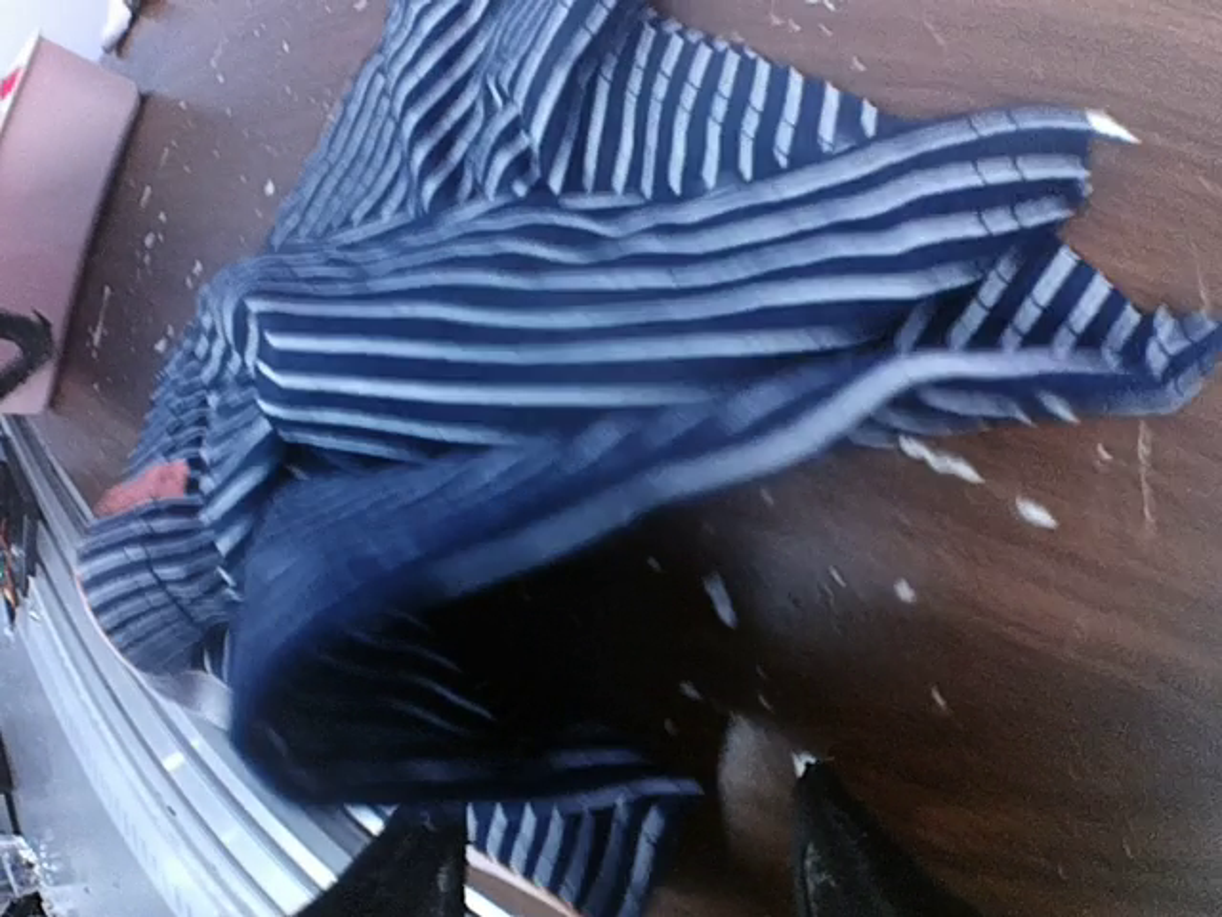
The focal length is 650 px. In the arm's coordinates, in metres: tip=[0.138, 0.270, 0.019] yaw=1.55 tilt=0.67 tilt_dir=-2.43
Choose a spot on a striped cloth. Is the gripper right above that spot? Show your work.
Striped cloth: pixel (596, 268)
Where the gripper would land: (663, 775)
Gap right in the picture: about -0.005 m
Gap up in the picture: about 0.085 m
Picture right, in the arm's axes = (cos(yaw), sin(yaw)) = (cos(1.55), sin(1.55)) = (0.021, 1.000)
Picture up, in the arm's axes = (-sin(yaw), cos(yaw)) = (-1.000, 0.021)
Move = gap right * picture right + gap up * picture up = -0.005 * (0.021, 1.000) + 0.085 * (-1.000, 0.021) = (-0.085, -0.003) m
New position = tip + move = (0.138, 0.270) + (-0.085, -0.003) = (0.053, 0.267) m
Length of the move = sqrt((-0.085)^2 + (-0.003)^2) = 0.085 m
Lined up (within 0.02 m)? 0.085 >= 0.02, so no
